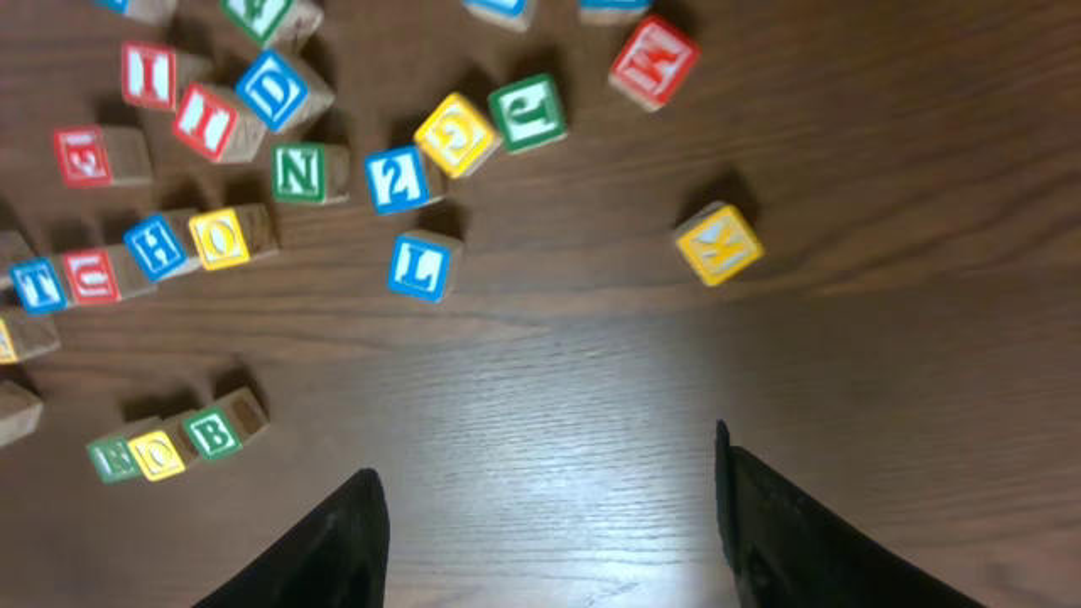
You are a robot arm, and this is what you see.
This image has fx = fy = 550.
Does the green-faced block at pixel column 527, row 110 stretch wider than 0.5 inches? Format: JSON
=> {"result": true}
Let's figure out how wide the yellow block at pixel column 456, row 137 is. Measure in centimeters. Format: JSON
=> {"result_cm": 3.3}
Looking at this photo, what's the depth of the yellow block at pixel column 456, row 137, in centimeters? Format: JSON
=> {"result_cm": 27.2}
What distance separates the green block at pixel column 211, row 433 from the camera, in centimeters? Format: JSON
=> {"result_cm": 33.5}
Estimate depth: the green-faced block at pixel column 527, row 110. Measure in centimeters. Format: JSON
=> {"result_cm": 26.5}
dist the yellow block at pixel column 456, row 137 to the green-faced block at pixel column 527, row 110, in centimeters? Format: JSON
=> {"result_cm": 3.8}
